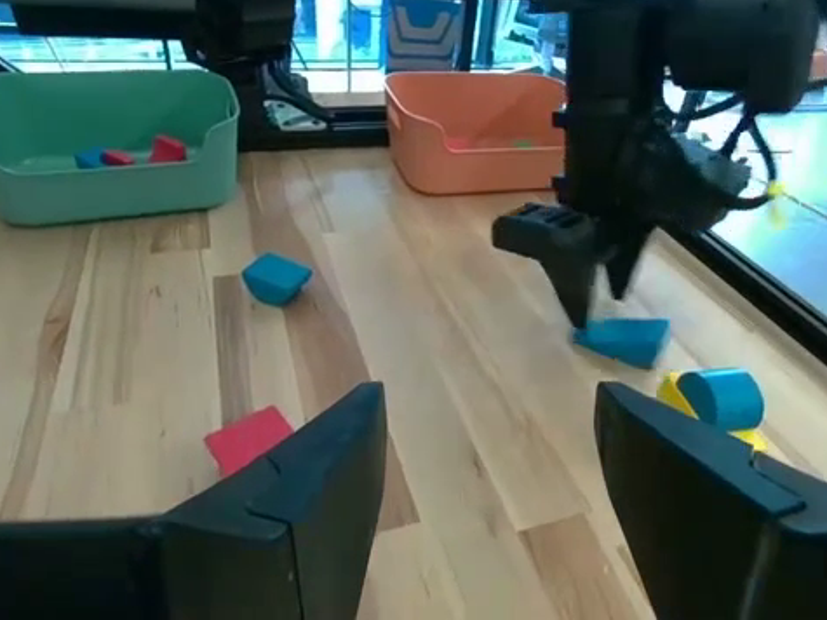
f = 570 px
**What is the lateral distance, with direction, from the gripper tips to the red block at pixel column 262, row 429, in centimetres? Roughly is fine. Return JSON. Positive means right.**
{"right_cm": -10}

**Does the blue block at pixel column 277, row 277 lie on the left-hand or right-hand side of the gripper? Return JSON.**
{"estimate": "left"}

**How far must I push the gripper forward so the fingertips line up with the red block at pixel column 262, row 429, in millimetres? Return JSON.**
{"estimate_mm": 149}

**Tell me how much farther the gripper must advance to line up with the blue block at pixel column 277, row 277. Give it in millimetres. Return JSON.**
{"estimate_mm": 274}

